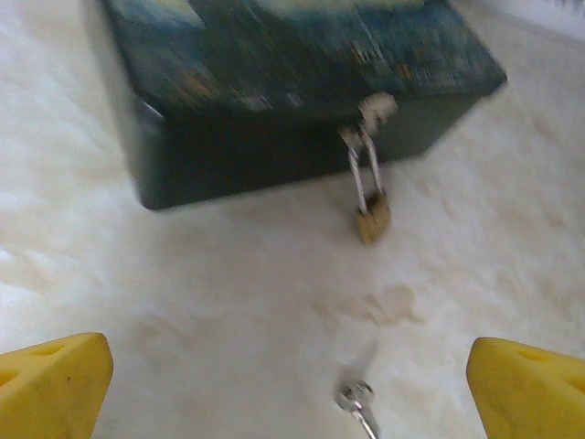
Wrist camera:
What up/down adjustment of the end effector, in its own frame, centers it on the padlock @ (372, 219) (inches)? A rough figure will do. 1 down
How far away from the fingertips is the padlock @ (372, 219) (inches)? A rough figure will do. 6
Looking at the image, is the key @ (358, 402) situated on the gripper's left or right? right
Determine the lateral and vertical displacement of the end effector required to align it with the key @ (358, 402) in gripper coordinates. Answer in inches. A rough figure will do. 2 right, 4 down
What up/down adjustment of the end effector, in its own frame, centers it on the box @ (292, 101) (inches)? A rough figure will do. 2 up
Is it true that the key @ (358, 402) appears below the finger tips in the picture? yes
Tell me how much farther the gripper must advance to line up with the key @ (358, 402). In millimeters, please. 63
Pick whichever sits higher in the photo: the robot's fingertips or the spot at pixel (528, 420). the robot's fingertips
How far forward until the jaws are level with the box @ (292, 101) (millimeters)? 101
